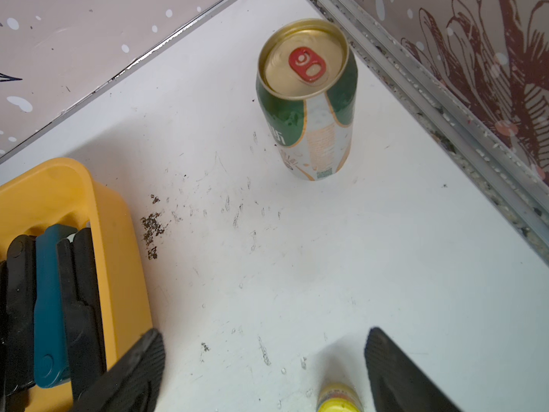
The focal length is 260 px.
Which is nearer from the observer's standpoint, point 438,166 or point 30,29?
point 438,166

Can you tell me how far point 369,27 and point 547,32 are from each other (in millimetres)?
204

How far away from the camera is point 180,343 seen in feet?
0.786

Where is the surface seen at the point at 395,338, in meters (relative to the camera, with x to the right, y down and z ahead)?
(0.093, 0.095, 0.207)

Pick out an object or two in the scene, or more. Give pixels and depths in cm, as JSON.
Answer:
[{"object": "small yellow bottle", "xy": [338, 409], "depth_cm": 17.4}, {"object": "box", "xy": [18, 194], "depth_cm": 24.3}, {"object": "green can", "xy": [309, 98], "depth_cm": 14.4}]

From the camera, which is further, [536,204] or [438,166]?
[536,204]

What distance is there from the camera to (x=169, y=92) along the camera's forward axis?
12.63 inches

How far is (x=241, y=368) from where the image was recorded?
0.224 metres

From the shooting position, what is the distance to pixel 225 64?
0.313m

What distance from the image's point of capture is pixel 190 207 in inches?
10.75

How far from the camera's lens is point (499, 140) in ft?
0.883

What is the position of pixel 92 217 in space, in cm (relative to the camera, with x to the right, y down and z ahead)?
(-14.9, 0.9, 20.6)

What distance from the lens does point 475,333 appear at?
19.8 centimetres

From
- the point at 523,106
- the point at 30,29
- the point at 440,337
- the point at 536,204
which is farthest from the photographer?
the point at 30,29

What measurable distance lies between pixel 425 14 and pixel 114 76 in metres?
0.415

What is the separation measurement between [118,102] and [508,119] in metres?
0.440

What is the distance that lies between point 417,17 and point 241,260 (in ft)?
0.975

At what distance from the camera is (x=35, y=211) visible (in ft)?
0.878
